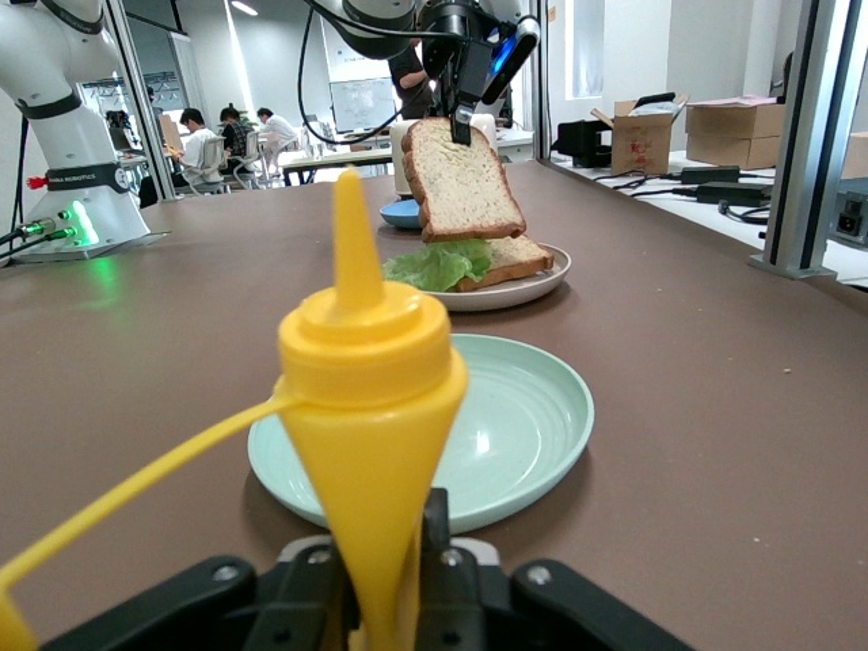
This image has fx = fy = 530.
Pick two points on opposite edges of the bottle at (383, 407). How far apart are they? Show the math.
Real size ≈ 4.1 cm
Endpoints: (292, 441), (466, 378)
Size in pixels = √((466 - 292)² + (441 - 378)²) = 185 px
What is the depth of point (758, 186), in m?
0.861
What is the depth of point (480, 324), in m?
0.480
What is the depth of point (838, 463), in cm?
26.9
